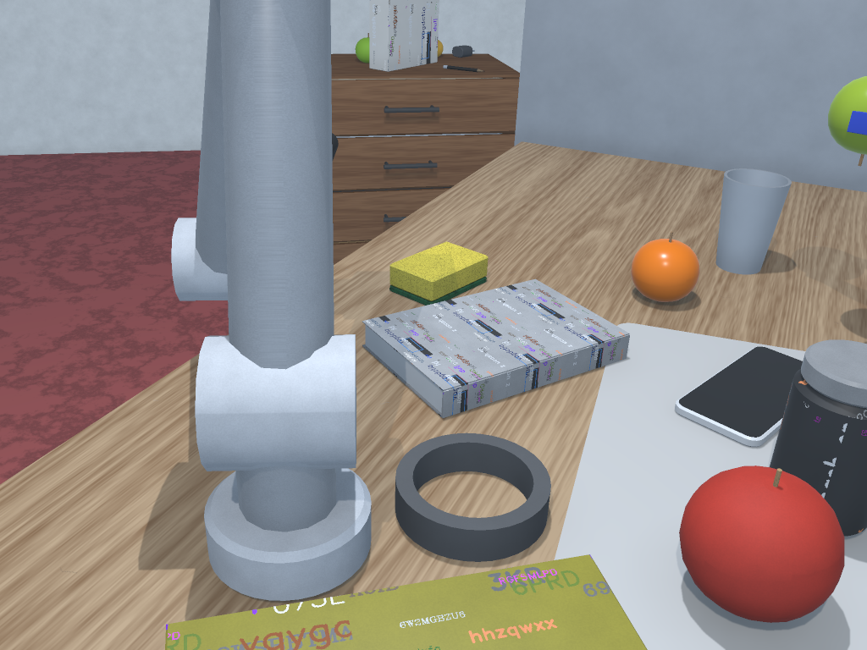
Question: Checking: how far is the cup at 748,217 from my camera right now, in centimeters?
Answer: 85.2 cm

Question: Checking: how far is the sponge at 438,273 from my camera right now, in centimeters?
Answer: 78.6 cm

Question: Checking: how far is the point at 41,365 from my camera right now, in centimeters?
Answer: 197.5 cm

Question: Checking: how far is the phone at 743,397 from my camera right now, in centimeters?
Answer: 64.2 cm

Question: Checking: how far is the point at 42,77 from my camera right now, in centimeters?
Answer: 340.6 cm

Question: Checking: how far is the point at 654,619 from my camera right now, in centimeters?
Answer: 44.9 cm

